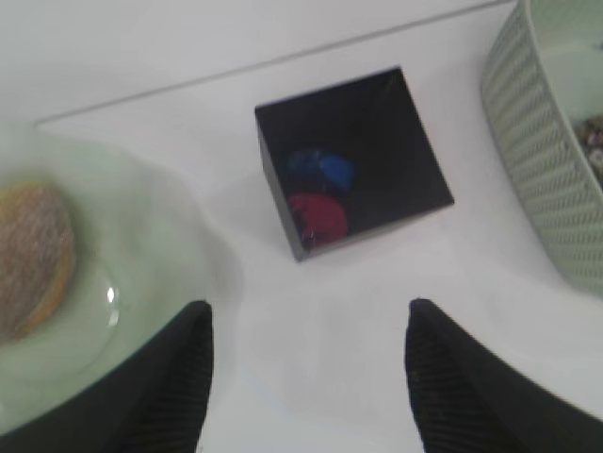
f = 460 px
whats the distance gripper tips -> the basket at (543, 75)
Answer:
19.3 cm
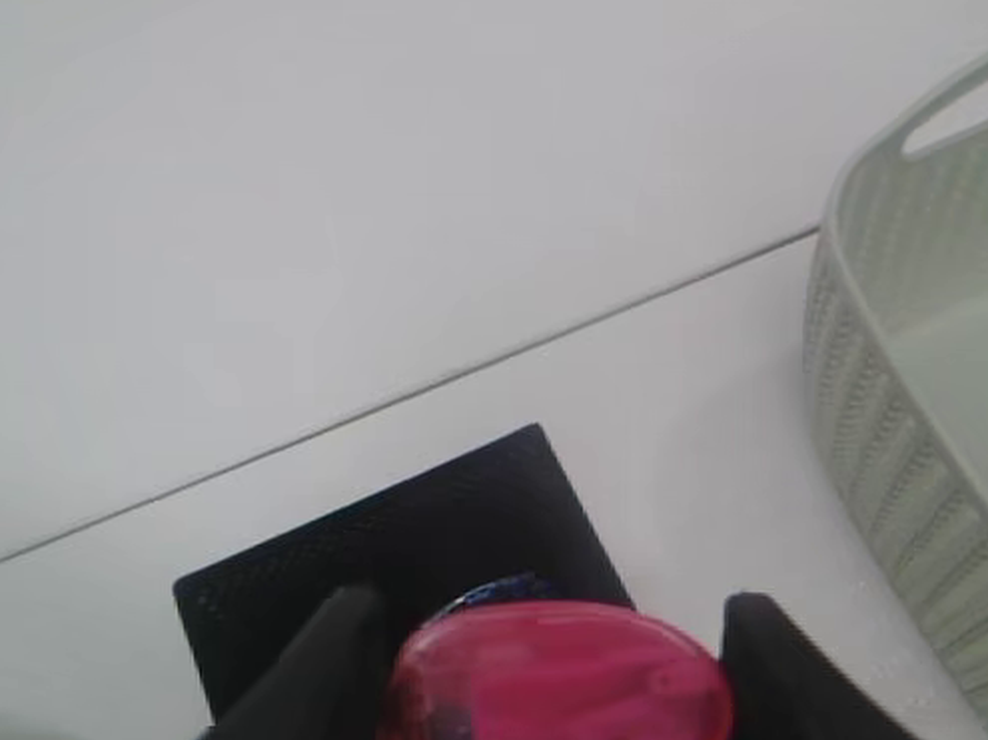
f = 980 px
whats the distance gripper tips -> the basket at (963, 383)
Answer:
22.6 cm
